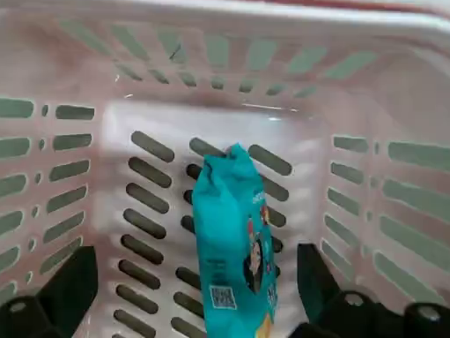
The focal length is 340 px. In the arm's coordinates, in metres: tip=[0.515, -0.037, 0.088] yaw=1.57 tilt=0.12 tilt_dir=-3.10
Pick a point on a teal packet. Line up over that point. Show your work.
Teal packet: pixel (233, 238)
Where the gripper would land: (204, 224)
Error right in the picture ≈ 0.017 m
Error up in the picture ≈ -0.008 m
Picture right, in the arm's axes = (cos(yaw), sin(yaw)) = (cos(1.57), sin(1.57)) = (0.001, 1.000)
Picture up, in the arm's axes = (-sin(yaw), cos(yaw)) = (-1.000, 0.001)
Move = error right * picture right + error up * picture up = 0.017 * (0.001, 1.000) + (-0.008) * (-1.000, 0.001) = (0.008, 0.017) m
Goal = tip + move = (0.515, -0.037) + (0.008, 0.017) = (0.523, -0.020) m
Length of the move = sqrt(0.008^2 + 0.017^2) = 0.019 m
Lined up before the move (within 0.02 m)? 0.019 < 0.02, so yes
